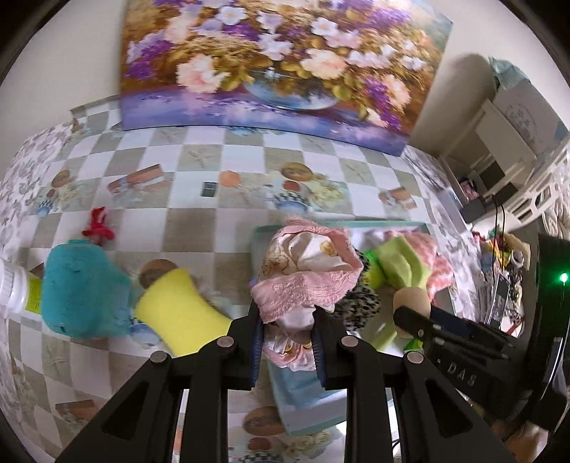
[INFO] the point at (200, 188) z distance from camera (centimetres): 27.4
[INFO] further back: the flower painting at (278, 64) or the small red toy at (98, 228): flower painting
[INFO] the checked counter at (200, 228) to the yellow sponge at (178, 310) depth separation (centimetres): 7.0
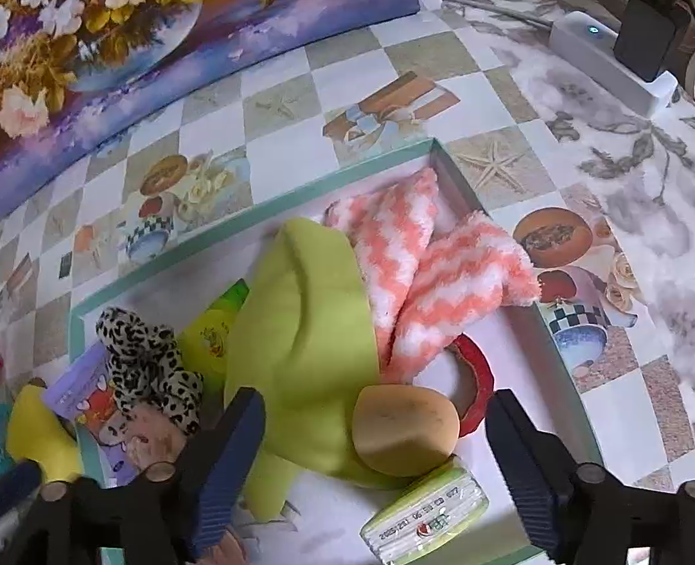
[INFO] the lime green cloth at (307, 324) z distance from camera (centimetres): 17.4
[INFO] further back: the leopard-print cloth at (146, 363) or the tan sponge at (406, 430): leopard-print cloth
[INFO] the teal-rimmed tray at (249, 222) to the point at (235, 352) depth separation (centimetres): 6.9
